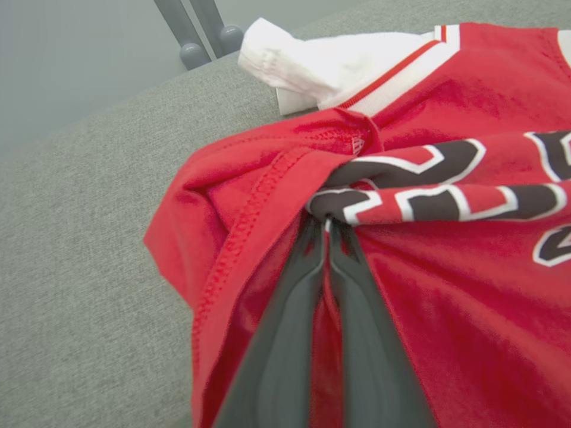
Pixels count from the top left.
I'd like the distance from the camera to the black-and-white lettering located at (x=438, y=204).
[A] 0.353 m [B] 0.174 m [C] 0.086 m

C

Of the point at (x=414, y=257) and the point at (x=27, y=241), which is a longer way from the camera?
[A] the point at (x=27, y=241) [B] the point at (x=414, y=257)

A

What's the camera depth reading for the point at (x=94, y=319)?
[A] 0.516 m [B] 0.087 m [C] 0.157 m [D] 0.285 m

C

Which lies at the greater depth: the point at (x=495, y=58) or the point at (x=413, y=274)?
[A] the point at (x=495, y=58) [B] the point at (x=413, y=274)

A

